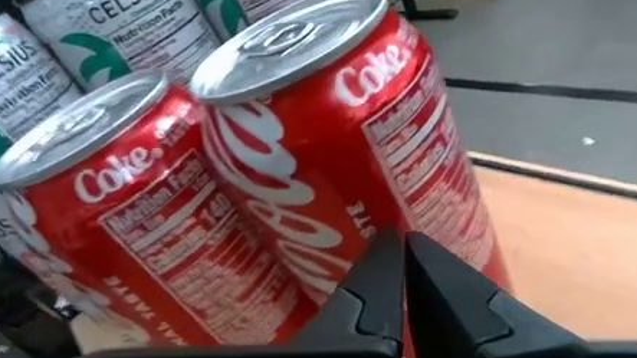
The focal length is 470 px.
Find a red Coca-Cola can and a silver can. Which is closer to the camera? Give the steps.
Red Coca-Cola can: at (335, 150), depth ≈ 10.5 cm
Silver can: at (115, 16), depth ≈ 15.8 cm
Comparison: 10.5 < 15.8
Closer to the camera: red Coca-Cola can
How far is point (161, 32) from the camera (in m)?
0.17
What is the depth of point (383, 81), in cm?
10.7
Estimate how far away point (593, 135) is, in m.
1.61
